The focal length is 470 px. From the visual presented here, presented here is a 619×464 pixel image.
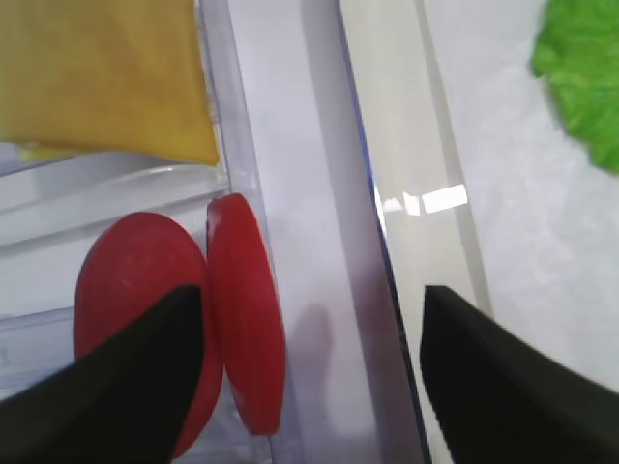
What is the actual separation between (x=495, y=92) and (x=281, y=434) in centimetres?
16.7

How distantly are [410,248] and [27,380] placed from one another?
202mm

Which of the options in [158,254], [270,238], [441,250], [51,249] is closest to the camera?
[158,254]

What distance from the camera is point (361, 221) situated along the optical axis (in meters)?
0.202

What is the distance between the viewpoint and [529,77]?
18.5cm

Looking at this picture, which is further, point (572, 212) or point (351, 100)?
point (351, 100)

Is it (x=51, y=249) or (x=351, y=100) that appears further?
(x=51, y=249)

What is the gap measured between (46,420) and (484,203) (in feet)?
0.537

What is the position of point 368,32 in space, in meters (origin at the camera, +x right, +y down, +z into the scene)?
(0.025, -0.076, 0.203)

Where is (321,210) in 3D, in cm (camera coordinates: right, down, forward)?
(0.5, 0.0, 20.7)

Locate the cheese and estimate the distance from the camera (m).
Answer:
(98, 78), 0.167 m

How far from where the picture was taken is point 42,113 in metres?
0.150

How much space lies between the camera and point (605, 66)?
17.7cm

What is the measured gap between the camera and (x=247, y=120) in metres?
0.219

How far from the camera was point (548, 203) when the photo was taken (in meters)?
0.180

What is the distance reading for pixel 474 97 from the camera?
19.0 cm

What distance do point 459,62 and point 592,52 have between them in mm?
47

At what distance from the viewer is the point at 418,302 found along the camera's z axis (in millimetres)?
190
